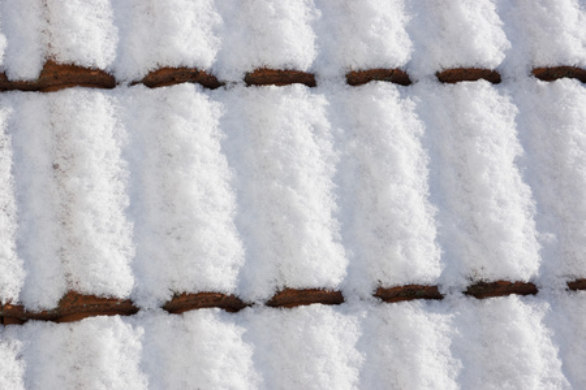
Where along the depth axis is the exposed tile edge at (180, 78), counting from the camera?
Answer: Approximately 122.9 cm
